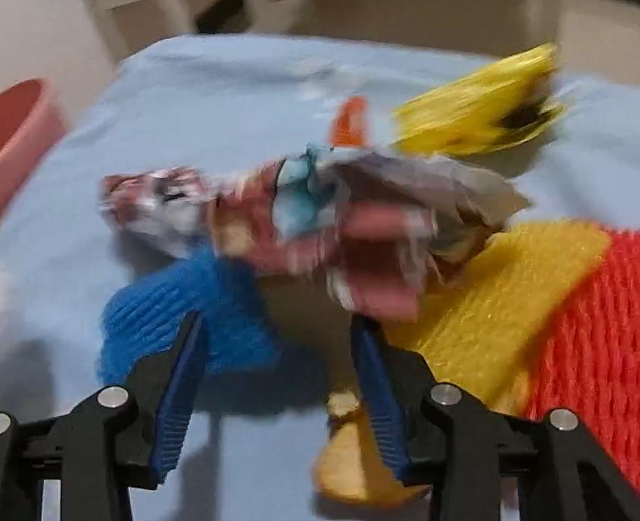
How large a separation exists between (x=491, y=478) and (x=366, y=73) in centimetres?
23.3

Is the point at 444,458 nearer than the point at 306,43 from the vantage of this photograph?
Yes

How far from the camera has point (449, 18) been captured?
122.0cm

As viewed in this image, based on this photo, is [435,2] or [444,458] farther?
[435,2]

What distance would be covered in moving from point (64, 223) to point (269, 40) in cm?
19.5

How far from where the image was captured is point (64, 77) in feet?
2.88

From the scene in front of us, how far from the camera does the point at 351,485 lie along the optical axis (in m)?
0.11

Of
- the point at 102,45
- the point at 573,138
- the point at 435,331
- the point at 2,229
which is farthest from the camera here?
the point at 102,45

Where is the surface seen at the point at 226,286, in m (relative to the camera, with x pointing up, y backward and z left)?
(-0.008, -0.126, 0.029)

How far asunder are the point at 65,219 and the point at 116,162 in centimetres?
5.3

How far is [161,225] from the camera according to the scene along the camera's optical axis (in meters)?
0.15

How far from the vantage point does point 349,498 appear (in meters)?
0.11

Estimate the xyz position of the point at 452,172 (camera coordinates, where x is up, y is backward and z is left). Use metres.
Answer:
(0.021, -0.097, -0.033)

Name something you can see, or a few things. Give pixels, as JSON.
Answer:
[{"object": "blue foam net", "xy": [175, 315]}, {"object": "crumpled wrappers", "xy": [285, 219]}]

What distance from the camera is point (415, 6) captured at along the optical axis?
130.2 centimetres

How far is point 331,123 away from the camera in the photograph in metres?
0.23

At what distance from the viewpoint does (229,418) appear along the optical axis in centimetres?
14.5

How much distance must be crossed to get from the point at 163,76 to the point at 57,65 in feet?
2.94
